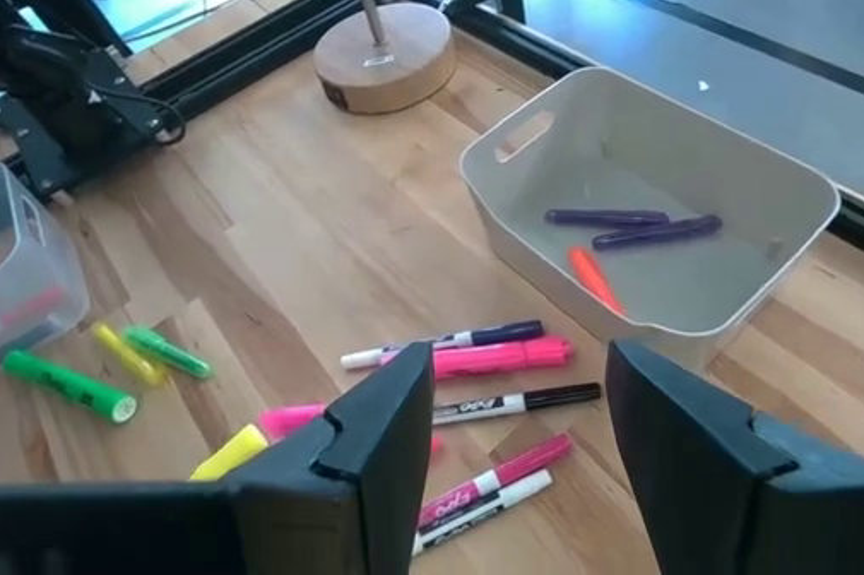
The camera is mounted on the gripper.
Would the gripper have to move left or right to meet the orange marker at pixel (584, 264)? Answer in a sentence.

Measured against the claw, the orange marker at pixel (584, 264) lies right.

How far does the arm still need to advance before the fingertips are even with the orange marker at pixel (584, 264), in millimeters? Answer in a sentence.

Looking down the gripper's axis, the fingertips are behind the orange marker at pixel (584, 264) by 266mm.

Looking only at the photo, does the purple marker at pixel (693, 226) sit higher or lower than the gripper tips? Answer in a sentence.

In the photo, the purple marker at pixel (693, 226) appears higher than the gripper tips.

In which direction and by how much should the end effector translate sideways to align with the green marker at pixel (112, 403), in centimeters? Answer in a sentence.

Laterally, the green marker at pixel (112, 403) lies away from the gripper tips by 25.8cm left.

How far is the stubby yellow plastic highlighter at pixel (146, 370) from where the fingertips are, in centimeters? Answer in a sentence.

The gap between the jaw tips and the stubby yellow plastic highlighter at pixel (146, 370) is about 37.9cm.

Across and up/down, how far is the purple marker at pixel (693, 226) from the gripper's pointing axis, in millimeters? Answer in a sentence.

Aligning the claw with the purple marker at pixel (693, 226) in the gripper frame takes 142mm right and 53mm down.

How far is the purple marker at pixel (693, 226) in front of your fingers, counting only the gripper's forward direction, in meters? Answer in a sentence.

To be level with the purple marker at pixel (693, 226), the gripper must still advance 0.278m.

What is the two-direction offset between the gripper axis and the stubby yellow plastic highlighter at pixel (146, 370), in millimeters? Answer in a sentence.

To center the stubby yellow plastic highlighter at pixel (146, 370) on the tool axis, the gripper moves 246mm left and 151mm down.

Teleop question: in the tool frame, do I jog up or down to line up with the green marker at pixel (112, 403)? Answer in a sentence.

In the end effector's frame, pointing straight at the green marker at pixel (112, 403) requires the gripper to move down.

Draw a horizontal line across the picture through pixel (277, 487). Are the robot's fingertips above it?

Yes.

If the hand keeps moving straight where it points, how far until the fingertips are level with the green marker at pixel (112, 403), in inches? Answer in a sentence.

The approach depth from the fingertips to the green marker at pixel (112, 403) is about 8.7in.

